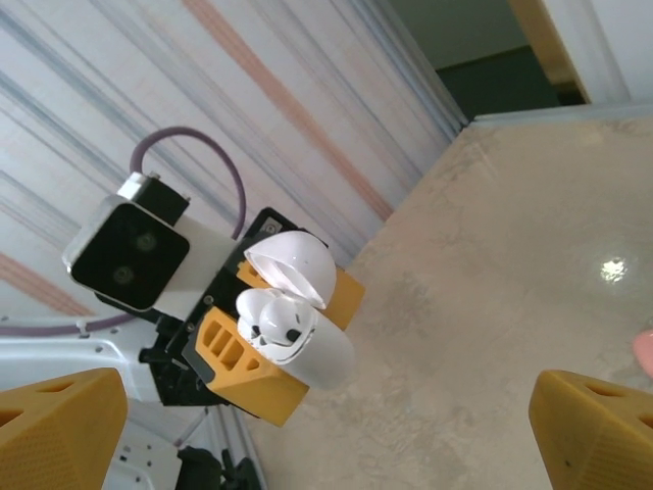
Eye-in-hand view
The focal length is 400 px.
[request] Determine the axial distance between the fingertips and the case. Measure in m. Answer in JSON.
[reply] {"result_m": 0.021}
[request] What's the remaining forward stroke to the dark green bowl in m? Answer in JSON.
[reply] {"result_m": null}
